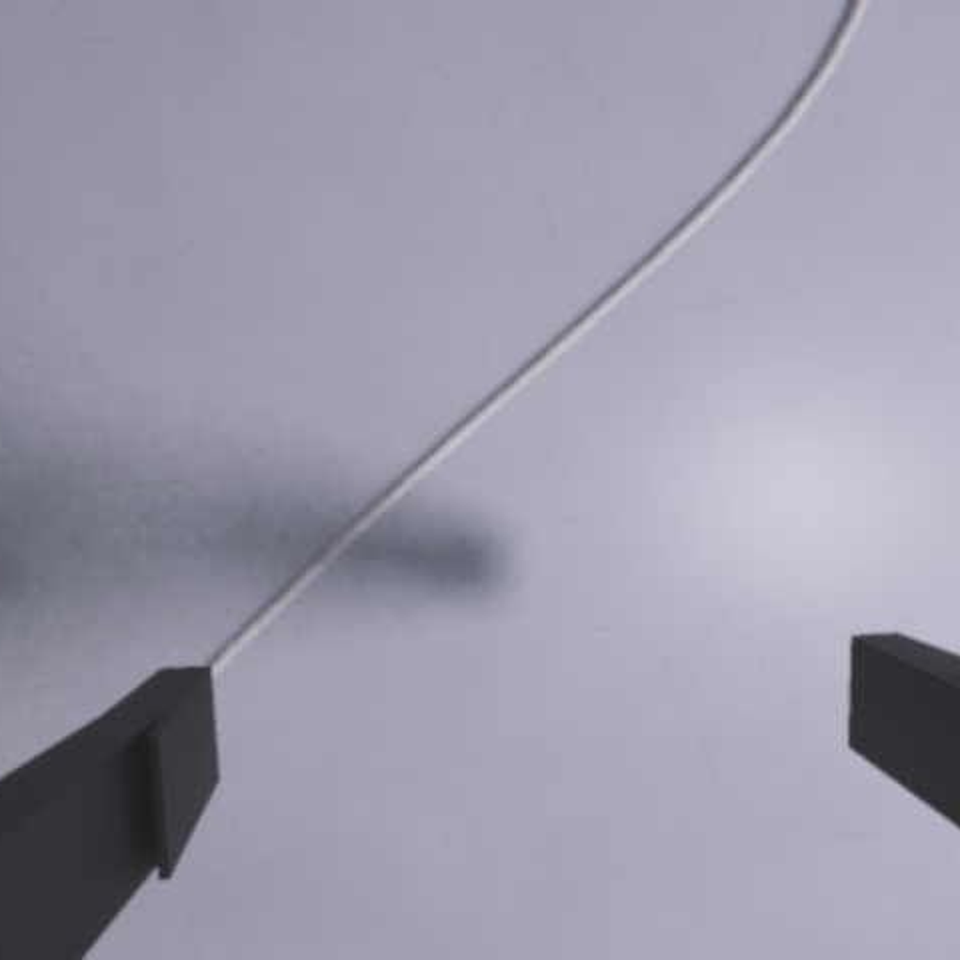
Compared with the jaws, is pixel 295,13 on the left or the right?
left

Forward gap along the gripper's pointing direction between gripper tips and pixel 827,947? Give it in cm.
7.4

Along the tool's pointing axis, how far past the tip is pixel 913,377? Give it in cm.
7.6

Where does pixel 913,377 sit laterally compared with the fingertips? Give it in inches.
4.8 to the right

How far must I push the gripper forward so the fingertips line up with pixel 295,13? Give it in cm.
8.4

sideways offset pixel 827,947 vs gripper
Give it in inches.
4.2 to the right

